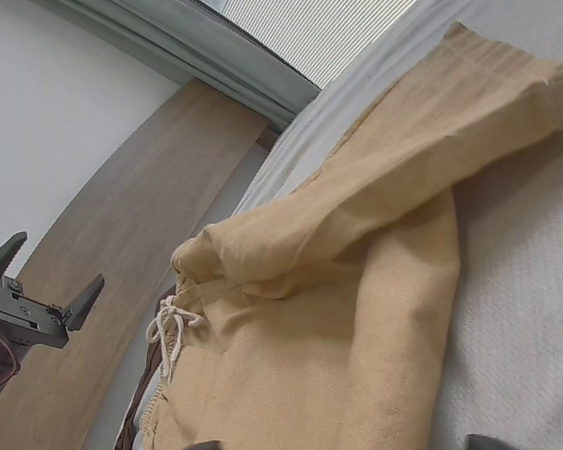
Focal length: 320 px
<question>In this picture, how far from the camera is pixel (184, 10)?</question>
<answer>Pixel (184, 10) lies at roughly 114.8 centimeters from the camera.</answer>
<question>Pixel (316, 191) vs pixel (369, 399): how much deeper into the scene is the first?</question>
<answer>The camera's distance to pixel (316, 191) is greater than its distance to pixel (369, 399) by 6.9 centimeters.</answer>
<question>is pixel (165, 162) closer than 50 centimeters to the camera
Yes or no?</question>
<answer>no</answer>
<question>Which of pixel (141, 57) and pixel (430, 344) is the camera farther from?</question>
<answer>Between pixel (141, 57) and pixel (430, 344), the one lying at greater depth is pixel (141, 57).</answer>
